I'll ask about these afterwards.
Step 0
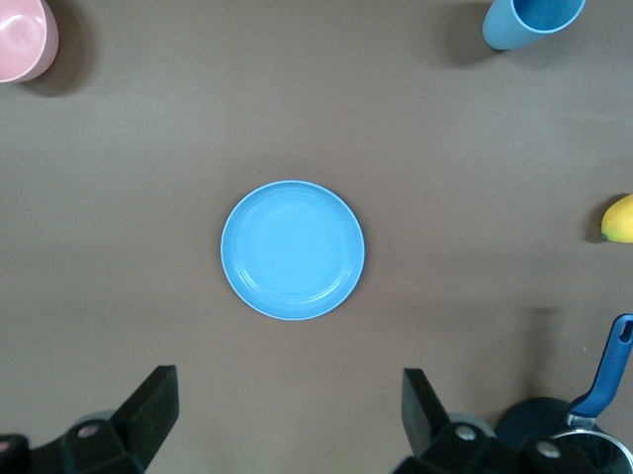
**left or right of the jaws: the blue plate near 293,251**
Left

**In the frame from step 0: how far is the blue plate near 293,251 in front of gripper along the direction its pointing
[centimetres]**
38.2 centimeters

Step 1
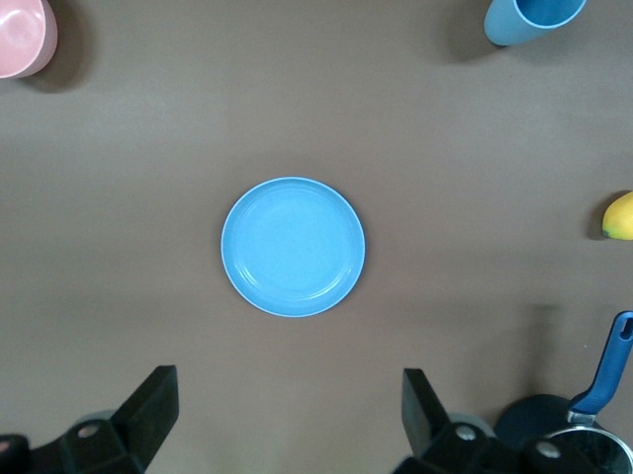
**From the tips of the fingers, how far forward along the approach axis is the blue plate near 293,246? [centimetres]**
38.1 centimeters

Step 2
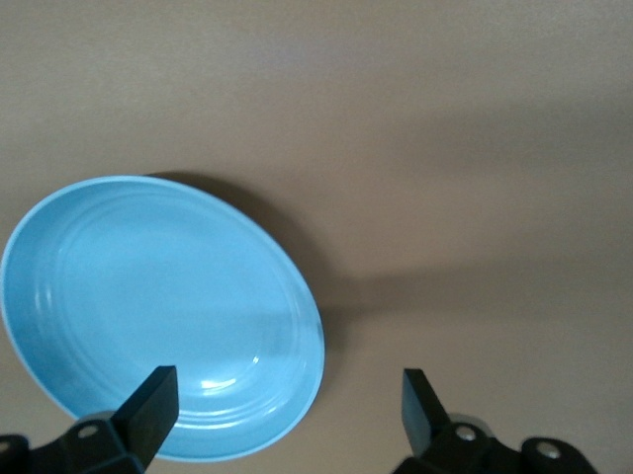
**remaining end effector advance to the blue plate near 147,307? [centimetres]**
7.9 centimeters

